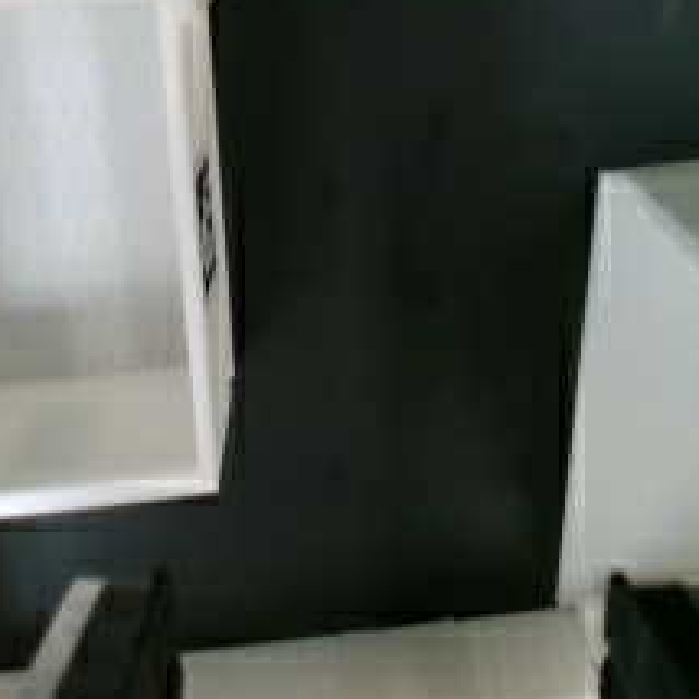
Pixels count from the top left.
Input: Which of these is closer to the viewer: the surface at (50, 507) or the surface at (511, 311)?
[A] the surface at (50, 507)
[B] the surface at (511, 311)
Output: A
Input: From this vantage point, how far off is the surface at (390, 628)?
[A] 0.233 m
[B] 0.151 m
Output: A
Input: distance from camera to the surface at (295, 194)?
[A] 0.179 m
[B] 0.258 m
[C] 0.371 m
[D] 0.125 m
Output: A
Input: The surface at (308, 66): more than 0.39 m from the lens or not?
[A] Yes
[B] No
Output: B
